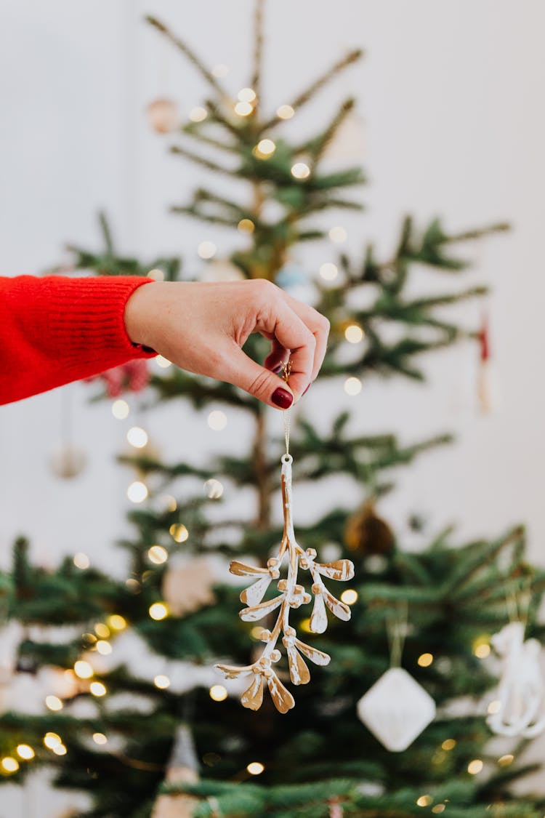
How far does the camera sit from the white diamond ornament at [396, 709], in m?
0.891 m
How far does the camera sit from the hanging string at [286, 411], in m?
0.618 m
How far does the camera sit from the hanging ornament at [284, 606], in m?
0.603 m
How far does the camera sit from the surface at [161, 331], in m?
0.608 m
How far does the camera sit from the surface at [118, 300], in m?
0.620 m
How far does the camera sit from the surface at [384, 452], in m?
1.081 m
